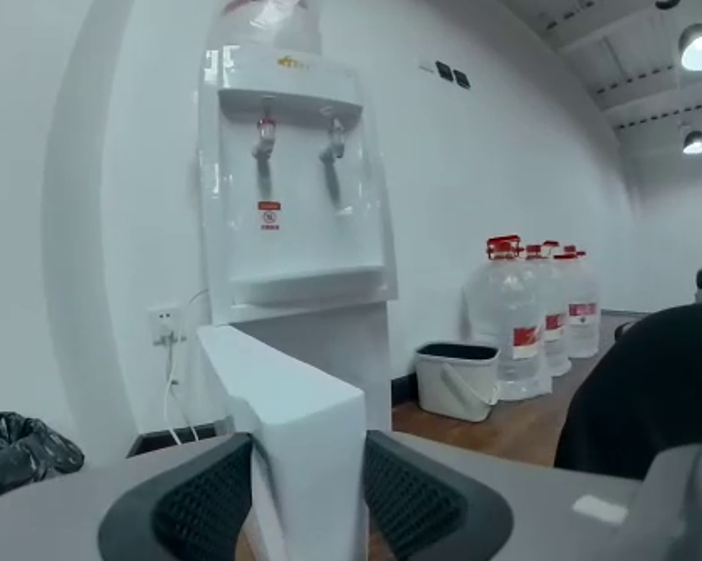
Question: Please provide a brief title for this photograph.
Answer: Gripper at a Water Dispenser

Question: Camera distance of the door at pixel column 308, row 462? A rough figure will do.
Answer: Roughly 73 mm.

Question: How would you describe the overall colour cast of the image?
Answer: Cool, slightly bluish-green

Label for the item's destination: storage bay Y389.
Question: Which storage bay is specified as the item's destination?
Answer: Y389

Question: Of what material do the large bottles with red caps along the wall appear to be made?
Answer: They appear to be made of clear plastic.

